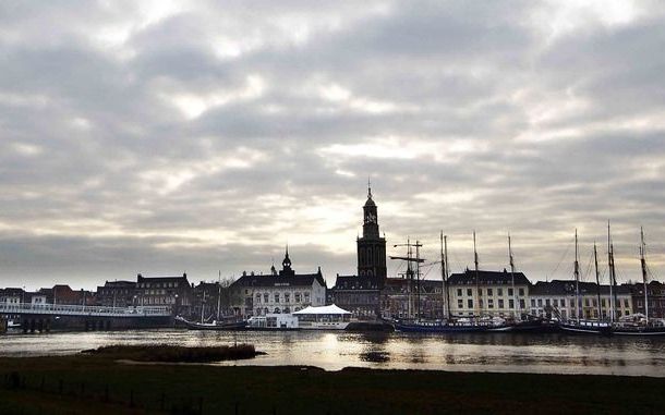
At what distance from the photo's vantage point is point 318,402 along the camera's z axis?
116 feet

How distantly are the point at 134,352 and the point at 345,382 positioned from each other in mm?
34912

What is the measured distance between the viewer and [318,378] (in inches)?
1807

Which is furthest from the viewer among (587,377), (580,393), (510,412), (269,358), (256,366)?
(269,358)

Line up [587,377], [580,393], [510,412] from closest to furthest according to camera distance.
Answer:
1. [510,412]
2. [580,393]
3. [587,377]

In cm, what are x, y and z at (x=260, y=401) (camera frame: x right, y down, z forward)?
(-394, 1054, 3550)

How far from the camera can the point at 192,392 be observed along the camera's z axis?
125ft

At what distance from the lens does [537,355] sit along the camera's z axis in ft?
237

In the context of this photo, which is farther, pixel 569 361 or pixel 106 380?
pixel 569 361

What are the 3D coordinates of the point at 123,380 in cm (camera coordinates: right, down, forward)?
(-1378, 1144, 4312)

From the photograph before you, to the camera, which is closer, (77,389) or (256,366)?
(77,389)

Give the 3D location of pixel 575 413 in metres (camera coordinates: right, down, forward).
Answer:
(11.84, 10.06, 31.89)

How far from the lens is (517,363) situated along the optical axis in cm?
6181

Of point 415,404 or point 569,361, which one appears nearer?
point 415,404

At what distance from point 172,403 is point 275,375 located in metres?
14.5

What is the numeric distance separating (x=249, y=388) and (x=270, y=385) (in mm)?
2078

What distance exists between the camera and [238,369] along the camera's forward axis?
5203cm

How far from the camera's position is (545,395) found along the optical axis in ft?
122

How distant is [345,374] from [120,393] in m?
17.3

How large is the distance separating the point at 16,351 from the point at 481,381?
6039 centimetres

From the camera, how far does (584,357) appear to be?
69375 millimetres

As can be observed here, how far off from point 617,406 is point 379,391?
13.2 m

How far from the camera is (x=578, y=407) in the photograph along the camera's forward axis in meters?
33.3
